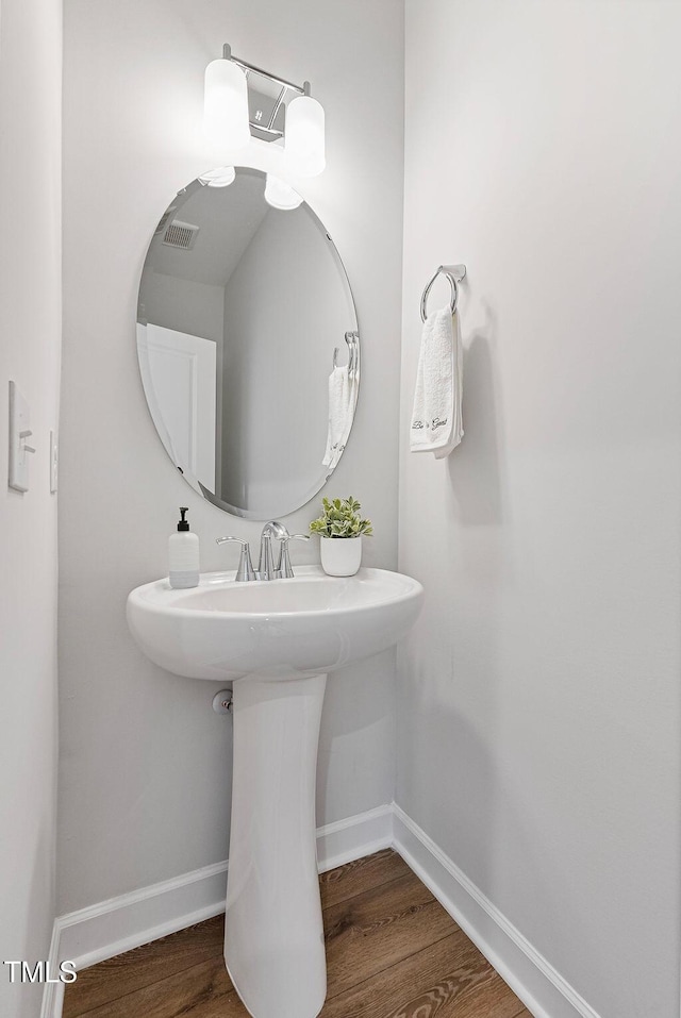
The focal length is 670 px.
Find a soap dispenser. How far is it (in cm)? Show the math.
Pixel: (183, 555)
Edges: (183, 505), (183, 586)
Span in the image = 586 - 505 = 81 px
Real span ≈ 16.6 cm
Distance = focal length * real span / span in the image = 670 * 16.6 / 81 = 137.3 cm
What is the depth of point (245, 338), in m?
1.546
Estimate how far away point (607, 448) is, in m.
1.161
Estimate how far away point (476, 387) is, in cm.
147.3
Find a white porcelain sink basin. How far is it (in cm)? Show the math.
Pixel: (272, 621)
Edges: (132, 632), (419, 608)
Span in the image = sqrt((419 - 132)^2 + (632 - 608)^2) = 288 px
Real span ≈ 50.5 cm
Distance = focal length * real span / span in the image = 670 * 50.5 / 288 = 117.5 cm
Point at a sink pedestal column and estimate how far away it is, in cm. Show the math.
Pixel: (276, 851)
Edges: (276, 682), (276, 1017)
Span in the image = 1017 - 682 = 335 px
Real span ≈ 65.8 cm
Distance = focal length * real span / span in the image = 670 * 65.8 / 335 = 131.6 cm
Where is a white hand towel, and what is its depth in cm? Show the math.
Pixel: (438, 387)
Edges: (435, 457), (444, 307)
Span in the image = sqrt((444 - 435)^2 + (457 - 307)^2) = 150 px
Real span ≈ 33.0 cm
Distance = focal length * real span / span in the image = 670 * 33.0 / 150 = 147.4 cm
